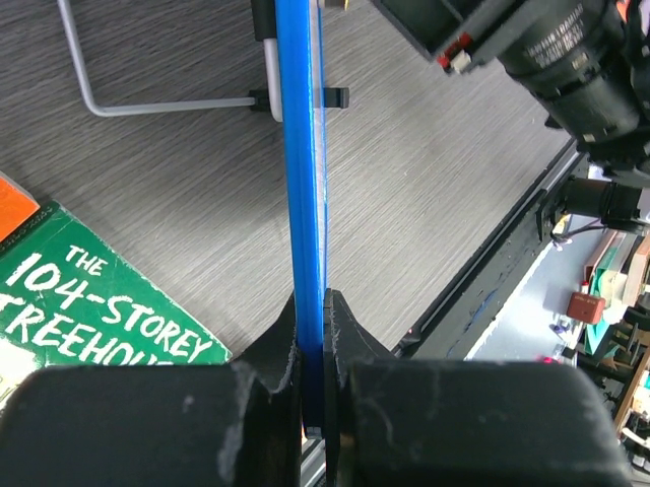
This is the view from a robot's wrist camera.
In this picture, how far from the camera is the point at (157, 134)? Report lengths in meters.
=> 0.224 m.
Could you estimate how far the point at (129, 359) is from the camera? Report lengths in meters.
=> 0.218 m.
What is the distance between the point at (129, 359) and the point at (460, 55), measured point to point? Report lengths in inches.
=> 9.8 in.
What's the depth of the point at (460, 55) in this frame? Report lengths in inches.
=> 8.7 in.
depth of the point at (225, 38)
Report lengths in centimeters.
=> 23.6 cm.
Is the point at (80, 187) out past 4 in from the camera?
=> Yes.
